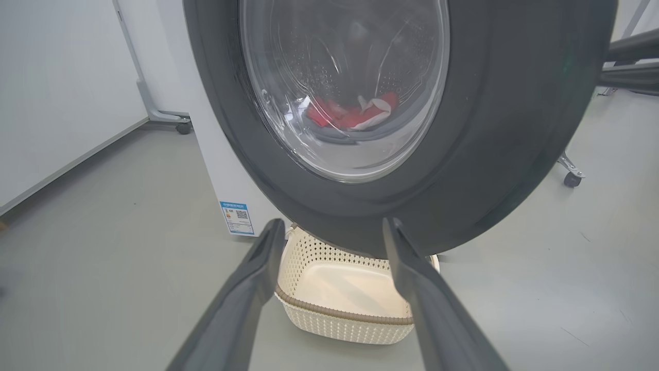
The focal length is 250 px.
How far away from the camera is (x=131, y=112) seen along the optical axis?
90.9 centimetres

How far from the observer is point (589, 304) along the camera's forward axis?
1.601 ft

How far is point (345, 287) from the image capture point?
0.506 metres

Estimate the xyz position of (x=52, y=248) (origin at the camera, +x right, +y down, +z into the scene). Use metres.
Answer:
(-0.663, 0.161, 0.575)

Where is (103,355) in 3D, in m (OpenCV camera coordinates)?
(-0.379, 0.294, 0.405)

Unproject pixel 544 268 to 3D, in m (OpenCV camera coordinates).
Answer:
(0.490, 0.198, 0.558)

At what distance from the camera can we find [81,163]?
853 millimetres

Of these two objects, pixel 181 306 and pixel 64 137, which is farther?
pixel 64 137

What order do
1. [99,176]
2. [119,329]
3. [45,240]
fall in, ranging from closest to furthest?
[119,329] < [45,240] < [99,176]

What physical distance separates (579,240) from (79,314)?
1.142 m

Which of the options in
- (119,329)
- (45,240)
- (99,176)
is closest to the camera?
(119,329)

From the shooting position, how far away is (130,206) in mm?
693

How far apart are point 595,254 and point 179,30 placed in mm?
972

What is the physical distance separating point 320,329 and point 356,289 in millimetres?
151

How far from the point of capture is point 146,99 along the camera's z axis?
94.6cm

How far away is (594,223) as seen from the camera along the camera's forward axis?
0.671 metres

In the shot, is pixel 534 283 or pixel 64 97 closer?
pixel 534 283

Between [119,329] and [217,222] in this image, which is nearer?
[119,329]

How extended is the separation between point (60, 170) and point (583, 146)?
190.0 centimetres

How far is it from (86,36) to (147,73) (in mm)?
201

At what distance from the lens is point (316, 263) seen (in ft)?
1.758

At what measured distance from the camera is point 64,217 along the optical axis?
25.89 inches

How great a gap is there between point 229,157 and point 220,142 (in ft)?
0.102
